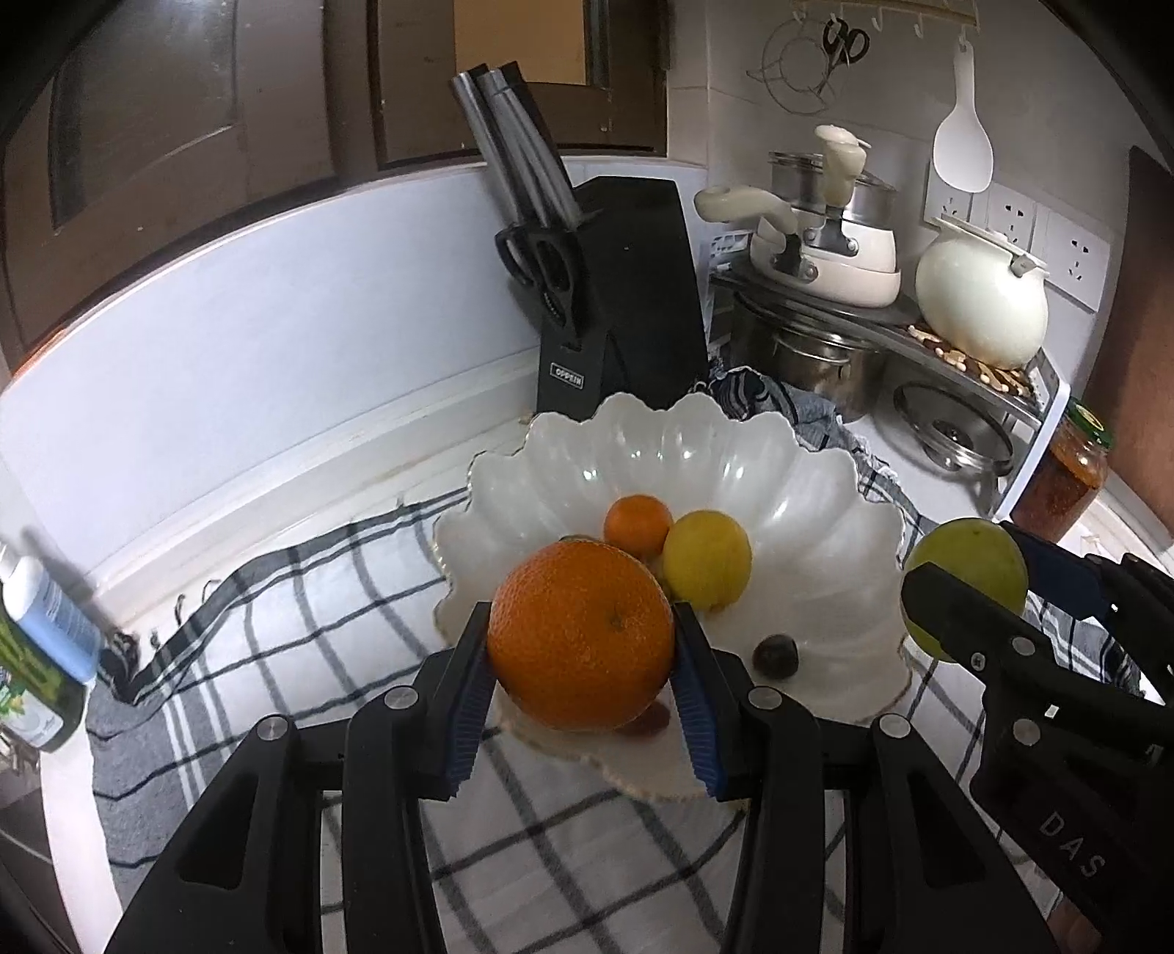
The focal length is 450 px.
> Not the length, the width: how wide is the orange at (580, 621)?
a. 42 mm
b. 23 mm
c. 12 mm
a
